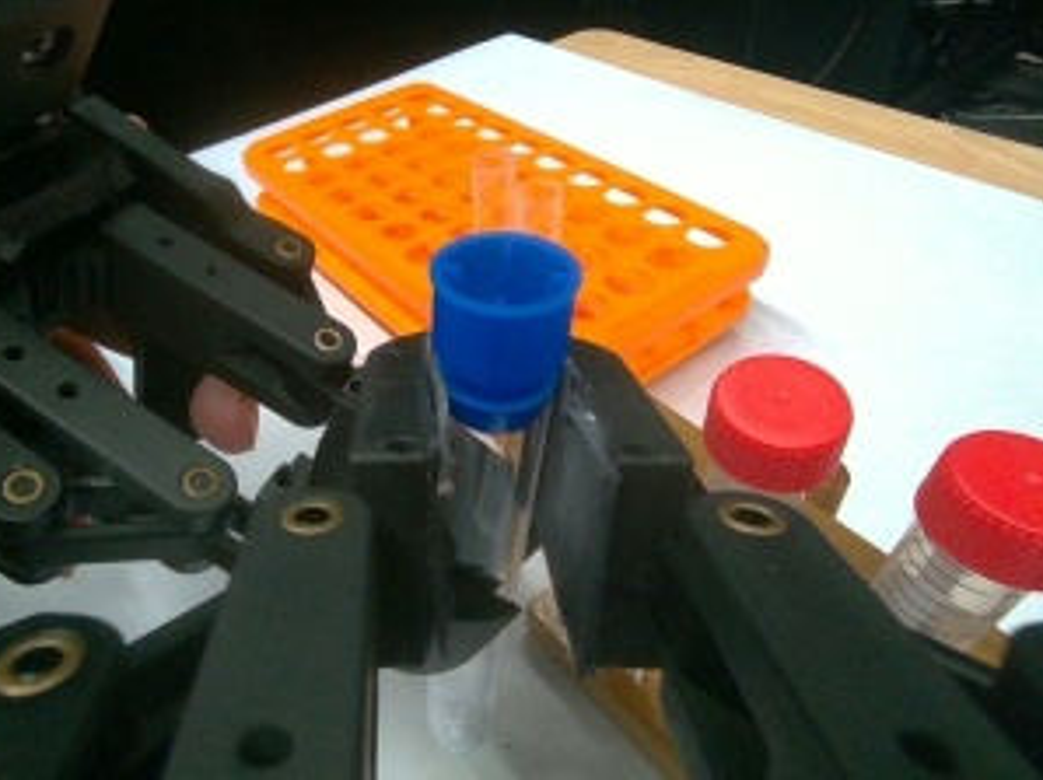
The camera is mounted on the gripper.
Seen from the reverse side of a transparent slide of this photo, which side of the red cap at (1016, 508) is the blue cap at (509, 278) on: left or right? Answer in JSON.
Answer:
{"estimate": "right"}
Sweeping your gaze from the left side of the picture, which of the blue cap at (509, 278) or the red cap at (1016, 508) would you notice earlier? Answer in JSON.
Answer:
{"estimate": "the blue cap"}
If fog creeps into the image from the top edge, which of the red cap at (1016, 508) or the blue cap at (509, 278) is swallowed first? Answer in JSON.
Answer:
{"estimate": "the blue cap"}
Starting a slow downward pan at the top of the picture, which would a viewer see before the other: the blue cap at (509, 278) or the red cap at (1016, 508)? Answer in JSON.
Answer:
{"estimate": "the blue cap"}
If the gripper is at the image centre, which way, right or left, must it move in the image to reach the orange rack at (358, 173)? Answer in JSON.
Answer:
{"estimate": "left"}
